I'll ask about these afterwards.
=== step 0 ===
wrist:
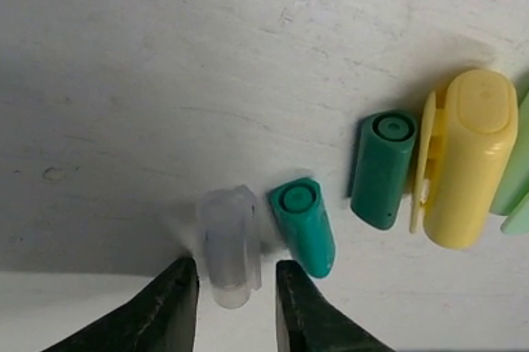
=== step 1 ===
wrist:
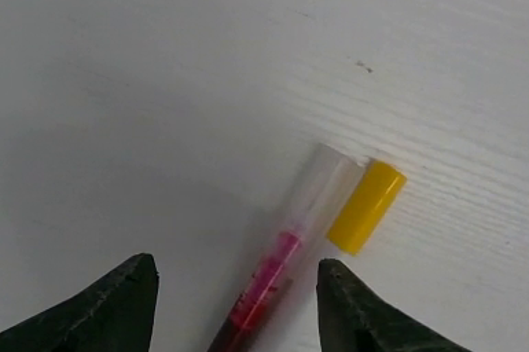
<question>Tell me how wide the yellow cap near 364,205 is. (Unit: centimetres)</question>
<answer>1.2 cm</answer>
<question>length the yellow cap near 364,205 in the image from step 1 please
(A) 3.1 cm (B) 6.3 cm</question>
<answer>(A)</answer>
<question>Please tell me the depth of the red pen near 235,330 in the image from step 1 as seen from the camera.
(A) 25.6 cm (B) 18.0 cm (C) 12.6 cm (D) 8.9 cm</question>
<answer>(B)</answer>
